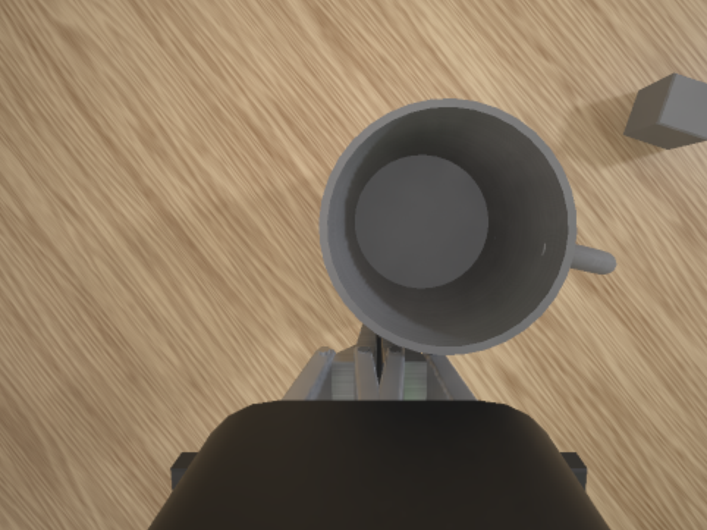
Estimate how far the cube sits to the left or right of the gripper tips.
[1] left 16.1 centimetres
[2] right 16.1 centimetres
2
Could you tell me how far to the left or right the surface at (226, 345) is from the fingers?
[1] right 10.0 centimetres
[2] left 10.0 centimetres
2
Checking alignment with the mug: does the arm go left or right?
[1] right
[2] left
1
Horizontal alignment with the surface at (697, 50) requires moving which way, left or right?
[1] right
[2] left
1
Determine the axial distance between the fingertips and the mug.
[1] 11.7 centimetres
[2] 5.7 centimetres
2
